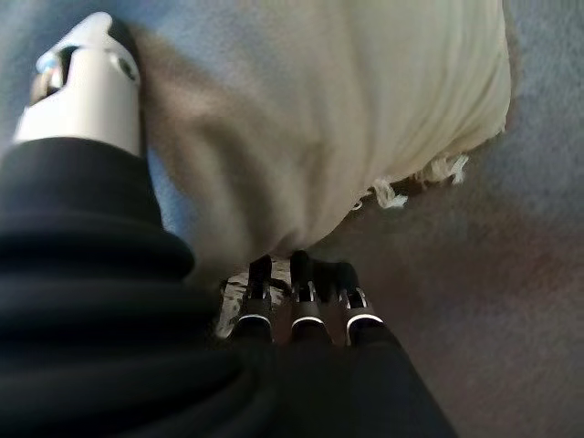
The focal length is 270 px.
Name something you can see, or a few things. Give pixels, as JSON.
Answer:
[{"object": "cream cushion", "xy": [348, 99]}]

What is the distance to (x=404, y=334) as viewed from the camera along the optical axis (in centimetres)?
40.6
